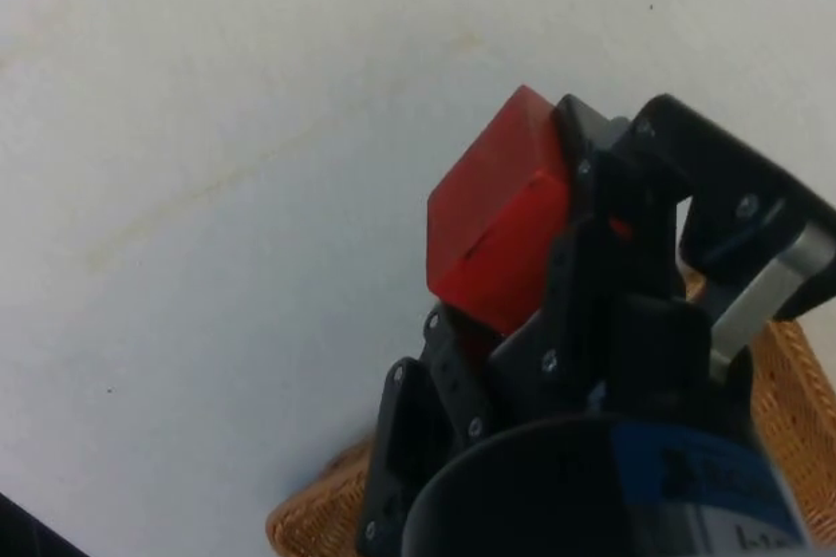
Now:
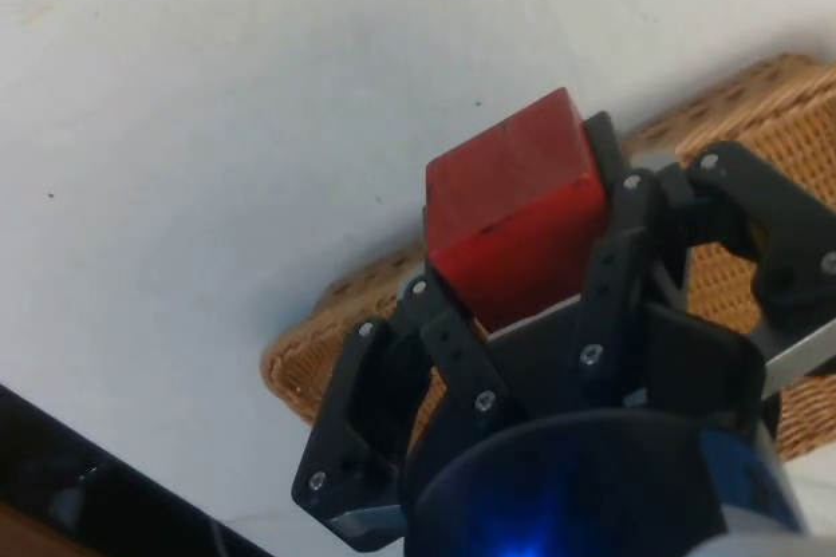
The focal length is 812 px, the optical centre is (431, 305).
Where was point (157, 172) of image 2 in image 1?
[188, 370]
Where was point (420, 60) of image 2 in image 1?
[383, 282]
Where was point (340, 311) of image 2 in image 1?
[327, 483]
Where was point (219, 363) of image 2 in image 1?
[245, 526]
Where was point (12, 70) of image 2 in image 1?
[80, 300]
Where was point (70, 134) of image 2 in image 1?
[122, 345]
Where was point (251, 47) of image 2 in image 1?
[253, 278]
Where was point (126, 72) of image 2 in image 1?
[163, 299]
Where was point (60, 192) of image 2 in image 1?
[116, 387]
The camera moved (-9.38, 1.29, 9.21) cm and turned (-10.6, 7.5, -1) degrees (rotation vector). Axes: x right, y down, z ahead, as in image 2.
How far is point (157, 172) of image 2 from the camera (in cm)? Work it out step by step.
Same point in image 1: (188, 370)
Lens distortion: small
Corrected for the turn = (188, 370) rotated by (10.6, -7.5, 1) degrees = (66, 213)
Shift in x = 66 - 157 = -91 px
Pixels from centre = 66 - 431 = -365 px
Depth = (focal length * move right - pixels from centre * move ahead) / shift = (812 * (-9.38) - (-365) * 9.21) / (-91) = (-7616.56 - (-3361.65)) / (-91) = -4254.91 / (-91) = 46.8 cm
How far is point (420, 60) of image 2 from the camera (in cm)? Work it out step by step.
Same point in image 1: (383, 282)
Lens distortion: small
Corrected for the turn = (383, 282) rotated by (10.6, -7.5, 1) degrees = (274, 125)
Shift in x = 274 - 420 = -146 px
Pixels from centre = 274 - 431 = -157 px
Depth = (focal length * move right - pixels from centre * move ahead) / shift = (812 * (-9.38) - (-157) * 9.21) / (-146) = (-7616.56 - (-1445.97)) / (-146) = -6170.59 / (-146) = 42.3 cm
